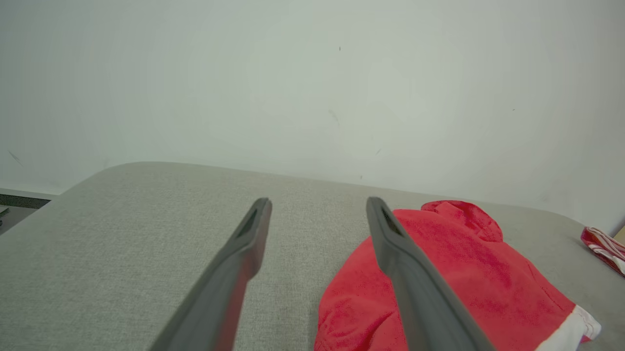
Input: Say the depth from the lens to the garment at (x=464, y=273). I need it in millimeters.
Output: I'd estimate 216mm.
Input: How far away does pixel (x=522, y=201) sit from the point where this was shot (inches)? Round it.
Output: Depth: 30in.
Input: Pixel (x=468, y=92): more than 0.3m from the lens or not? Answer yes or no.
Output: Yes.
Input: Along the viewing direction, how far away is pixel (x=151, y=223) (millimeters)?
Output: It's about 268mm away.
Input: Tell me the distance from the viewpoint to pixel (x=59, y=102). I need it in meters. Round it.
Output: It's roughly 0.58m from the lens.
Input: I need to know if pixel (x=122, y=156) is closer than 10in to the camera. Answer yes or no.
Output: No.
